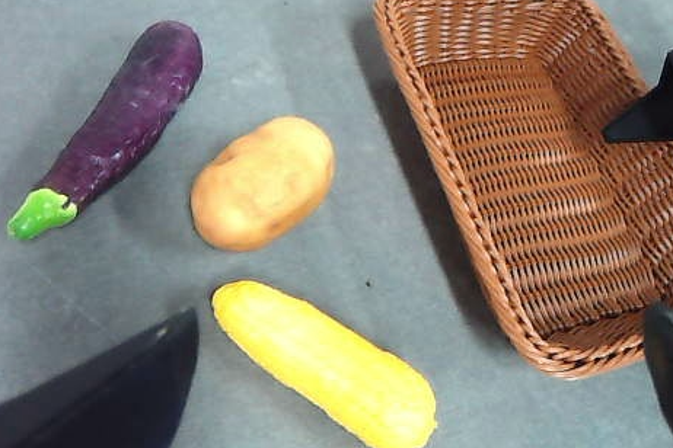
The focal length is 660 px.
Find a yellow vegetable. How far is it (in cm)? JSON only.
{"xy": [369, 389], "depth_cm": 33.3}
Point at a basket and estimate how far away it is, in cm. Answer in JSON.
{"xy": [584, 230], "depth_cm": 47.9}
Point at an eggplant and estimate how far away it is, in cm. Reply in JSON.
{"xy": [158, 76], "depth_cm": 40.2}
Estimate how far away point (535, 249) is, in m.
0.454
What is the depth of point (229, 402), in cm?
34.8
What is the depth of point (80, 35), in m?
0.440
